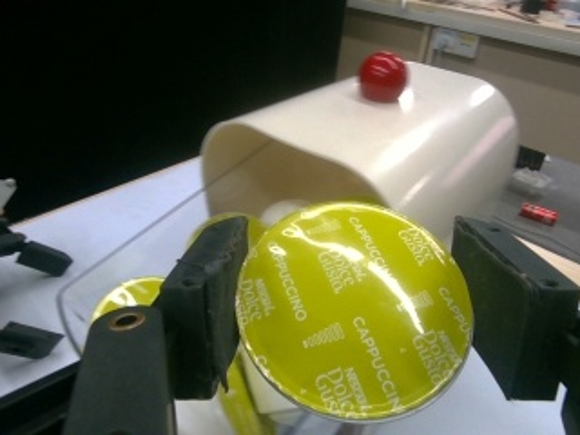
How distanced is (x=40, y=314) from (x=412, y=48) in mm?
1574

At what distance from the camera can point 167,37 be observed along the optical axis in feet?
3.207

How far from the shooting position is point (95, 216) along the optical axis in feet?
1.513

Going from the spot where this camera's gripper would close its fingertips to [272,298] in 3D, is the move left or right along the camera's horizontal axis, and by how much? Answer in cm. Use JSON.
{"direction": "left", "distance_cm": 1.9}

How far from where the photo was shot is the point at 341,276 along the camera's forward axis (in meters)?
0.088

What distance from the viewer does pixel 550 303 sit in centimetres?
6.7

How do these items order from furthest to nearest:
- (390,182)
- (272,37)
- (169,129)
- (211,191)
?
1. (272,37)
2. (169,129)
3. (211,191)
4. (390,182)

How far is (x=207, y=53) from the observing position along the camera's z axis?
3.538 ft

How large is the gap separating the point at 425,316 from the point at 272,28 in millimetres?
1272

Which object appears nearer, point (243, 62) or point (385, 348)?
point (385, 348)

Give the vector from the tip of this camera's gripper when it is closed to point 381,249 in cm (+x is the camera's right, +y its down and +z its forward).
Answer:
(0.6, 0.1, -2.0)

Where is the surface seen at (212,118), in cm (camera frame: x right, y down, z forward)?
(-22.9, -29.6, 119.6)

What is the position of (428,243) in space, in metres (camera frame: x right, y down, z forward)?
(0.033, 0.006, 0.092)

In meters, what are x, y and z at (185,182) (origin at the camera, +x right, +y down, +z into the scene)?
(-0.136, -0.046, 0.526)

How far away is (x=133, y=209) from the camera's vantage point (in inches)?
18.65

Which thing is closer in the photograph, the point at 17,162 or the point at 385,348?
the point at 385,348

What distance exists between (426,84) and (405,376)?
0.190 meters

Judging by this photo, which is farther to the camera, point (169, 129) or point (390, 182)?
point (169, 129)

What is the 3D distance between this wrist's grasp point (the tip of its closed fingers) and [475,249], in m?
0.037

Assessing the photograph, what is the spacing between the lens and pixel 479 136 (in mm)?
202

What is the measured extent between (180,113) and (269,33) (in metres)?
0.376

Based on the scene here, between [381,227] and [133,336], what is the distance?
0.192 feet

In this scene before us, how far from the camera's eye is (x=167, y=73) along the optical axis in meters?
1.022

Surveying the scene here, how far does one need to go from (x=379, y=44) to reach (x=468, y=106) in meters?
1.567

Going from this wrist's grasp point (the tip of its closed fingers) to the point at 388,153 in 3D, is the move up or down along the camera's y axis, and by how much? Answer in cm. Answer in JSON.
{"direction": "up", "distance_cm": 3.2}

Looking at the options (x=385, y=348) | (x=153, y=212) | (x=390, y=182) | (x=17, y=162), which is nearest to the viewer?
(x=385, y=348)

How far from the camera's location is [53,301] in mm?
362
